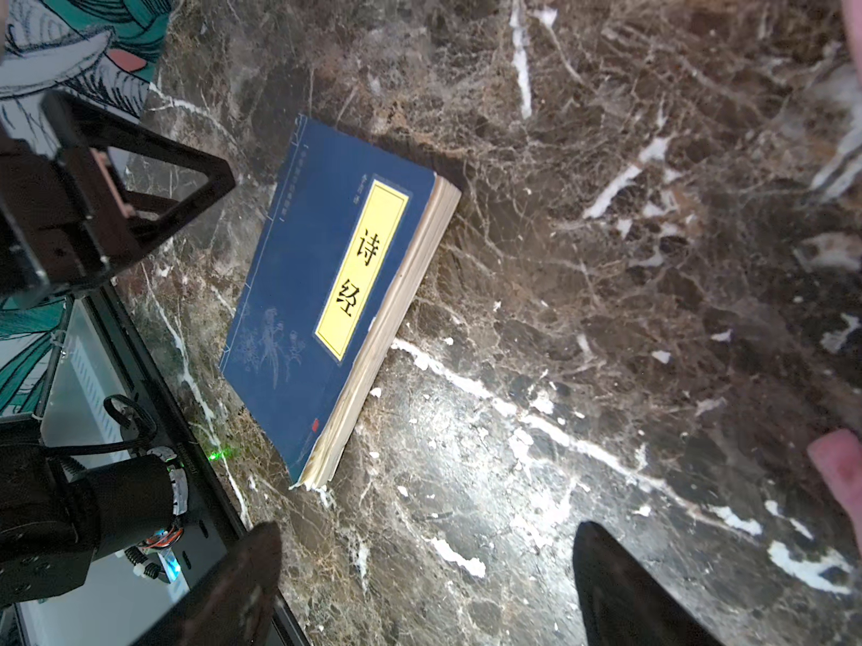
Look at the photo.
How far forward is the book, measured from the fingertips along where the gripper points?
[A] 21.3 centimeters
[B] 45.9 centimeters
[C] 31.3 centimeters
[D] 14.5 centimeters
Answer: [D]
I need to center on the book. Shift left or right?
[A] right
[B] left
Answer: [B]
